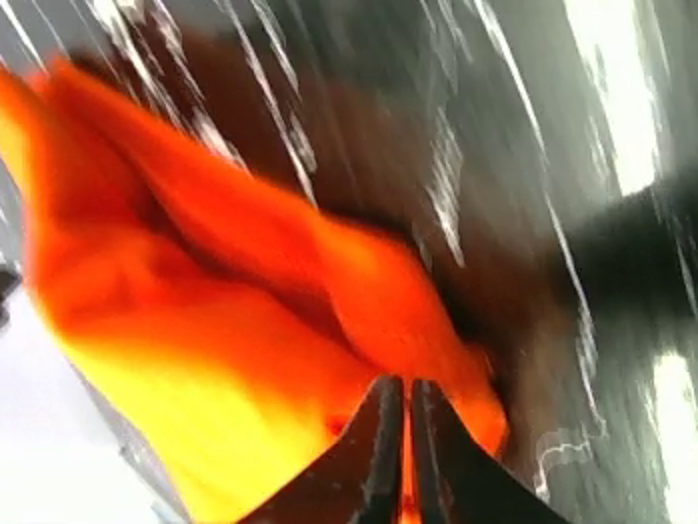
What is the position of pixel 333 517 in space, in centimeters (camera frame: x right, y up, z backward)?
(-0.2, -2.7, -8.3)

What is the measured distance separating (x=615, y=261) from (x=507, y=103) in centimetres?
3.0

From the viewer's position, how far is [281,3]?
0.157 m

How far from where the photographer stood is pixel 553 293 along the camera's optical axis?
135 mm

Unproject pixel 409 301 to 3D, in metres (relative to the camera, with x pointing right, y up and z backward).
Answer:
(0.013, -0.008, -0.164)

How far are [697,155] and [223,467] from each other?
139 mm

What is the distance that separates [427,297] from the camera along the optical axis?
163mm

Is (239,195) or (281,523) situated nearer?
(281,523)

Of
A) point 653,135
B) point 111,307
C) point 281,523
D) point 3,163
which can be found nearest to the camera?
point 281,523

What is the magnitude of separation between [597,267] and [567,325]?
17mm

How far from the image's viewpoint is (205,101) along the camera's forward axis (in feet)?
0.683

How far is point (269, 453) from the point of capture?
6.92 inches

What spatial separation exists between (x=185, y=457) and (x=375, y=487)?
0.126 meters

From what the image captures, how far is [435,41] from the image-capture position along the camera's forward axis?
0.128m

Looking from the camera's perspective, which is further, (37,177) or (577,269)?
(37,177)

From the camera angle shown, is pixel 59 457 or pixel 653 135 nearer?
pixel 653 135

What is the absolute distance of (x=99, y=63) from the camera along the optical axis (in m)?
0.257

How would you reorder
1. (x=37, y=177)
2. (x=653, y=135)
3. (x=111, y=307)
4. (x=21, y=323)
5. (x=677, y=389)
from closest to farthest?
(x=653, y=135), (x=677, y=389), (x=111, y=307), (x=37, y=177), (x=21, y=323)

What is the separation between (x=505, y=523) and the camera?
79mm

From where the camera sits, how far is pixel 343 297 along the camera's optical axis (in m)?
0.175

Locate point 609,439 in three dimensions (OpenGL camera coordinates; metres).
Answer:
(0.049, -0.034, -0.144)

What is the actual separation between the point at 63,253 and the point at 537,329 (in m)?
0.124

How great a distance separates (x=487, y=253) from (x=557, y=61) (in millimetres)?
45
